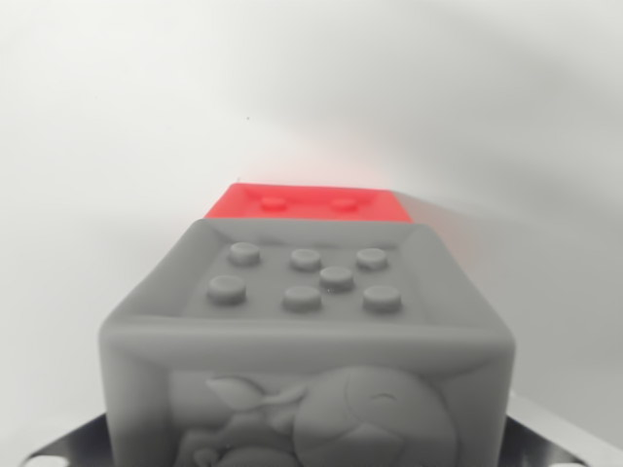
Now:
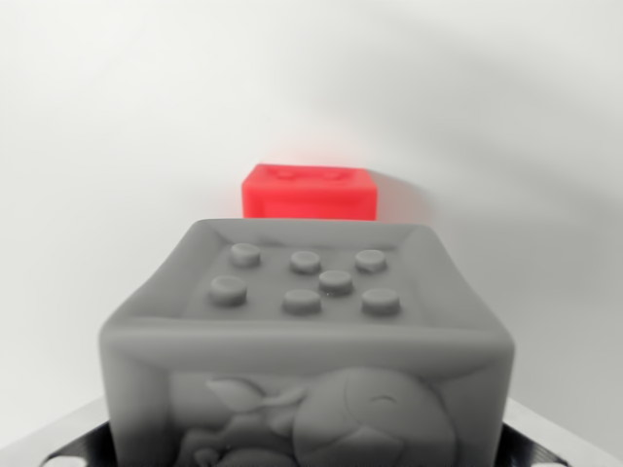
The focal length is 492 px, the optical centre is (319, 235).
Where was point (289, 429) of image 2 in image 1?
moved
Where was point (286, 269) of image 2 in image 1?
moved
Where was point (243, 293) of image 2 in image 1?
moved
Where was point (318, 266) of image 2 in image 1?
moved
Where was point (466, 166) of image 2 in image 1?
[540, 188]
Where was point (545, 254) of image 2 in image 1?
out of view
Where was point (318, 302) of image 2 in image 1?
moved
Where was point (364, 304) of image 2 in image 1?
moved
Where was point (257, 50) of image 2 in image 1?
[229, 13]
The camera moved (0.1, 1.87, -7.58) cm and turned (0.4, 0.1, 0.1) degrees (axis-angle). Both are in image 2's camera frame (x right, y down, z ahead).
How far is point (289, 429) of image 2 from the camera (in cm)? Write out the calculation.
Match in image 1: it moved, so can't triangulate
Depth by eye ≈ 7.3 cm
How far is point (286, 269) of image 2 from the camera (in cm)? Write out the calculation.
Match in image 1: it moved, so can't triangulate
Depth by eye ≈ 9.1 cm
